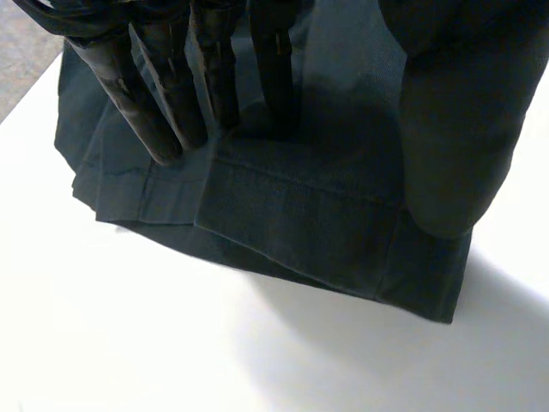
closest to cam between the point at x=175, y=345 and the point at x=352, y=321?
That would be the point at x=352, y=321.
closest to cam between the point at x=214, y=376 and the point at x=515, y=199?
That would be the point at x=515, y=199.
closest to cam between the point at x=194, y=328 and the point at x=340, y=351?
That would be the point at x=340, y=351.
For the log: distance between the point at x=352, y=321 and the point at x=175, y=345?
It comes to 0.136 m.
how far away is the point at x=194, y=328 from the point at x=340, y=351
Around 0.112 m.
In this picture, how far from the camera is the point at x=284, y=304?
The depth is 0.235 m.
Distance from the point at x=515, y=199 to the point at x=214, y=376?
Roughly 0.227 m in a straight line.
